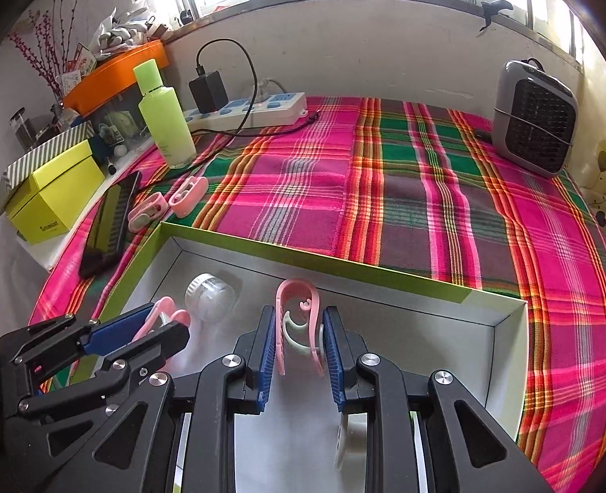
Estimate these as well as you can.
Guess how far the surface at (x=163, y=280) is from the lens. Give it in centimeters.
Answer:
16.9 cm.
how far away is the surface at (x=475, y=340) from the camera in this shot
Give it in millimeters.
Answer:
Estimated at 109 mm.
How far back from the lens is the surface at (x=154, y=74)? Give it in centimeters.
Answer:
Depth: 19.0 cm.
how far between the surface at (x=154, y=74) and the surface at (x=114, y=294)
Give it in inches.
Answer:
Roughly 9.7 in in a straight line.
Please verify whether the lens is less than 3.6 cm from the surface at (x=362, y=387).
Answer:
no
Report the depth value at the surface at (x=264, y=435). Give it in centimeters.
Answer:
Roughly 9.8 cm.
